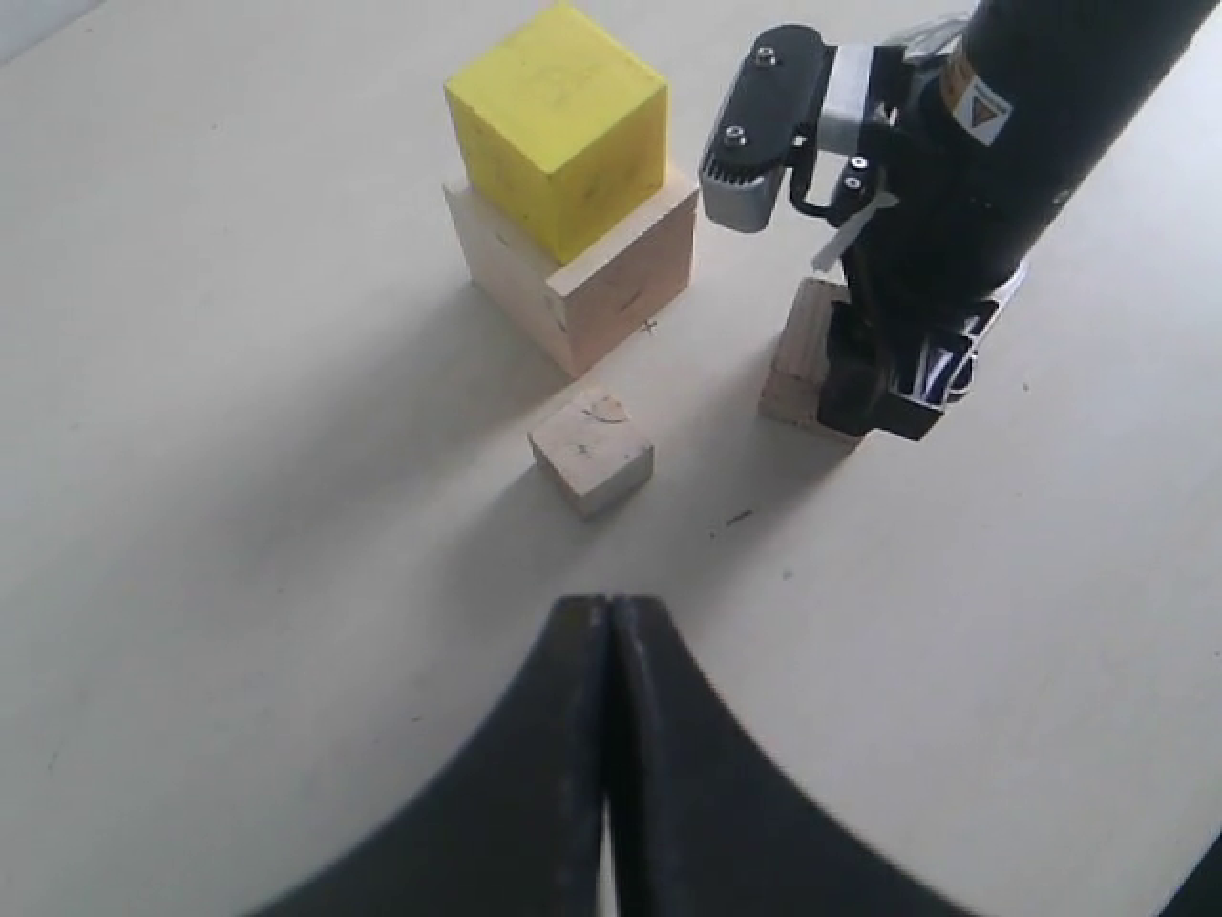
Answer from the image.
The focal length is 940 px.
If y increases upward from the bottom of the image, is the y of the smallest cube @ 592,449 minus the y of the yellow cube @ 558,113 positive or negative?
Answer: negative
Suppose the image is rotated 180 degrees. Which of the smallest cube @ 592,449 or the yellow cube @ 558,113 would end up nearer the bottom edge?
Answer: the yellow cube
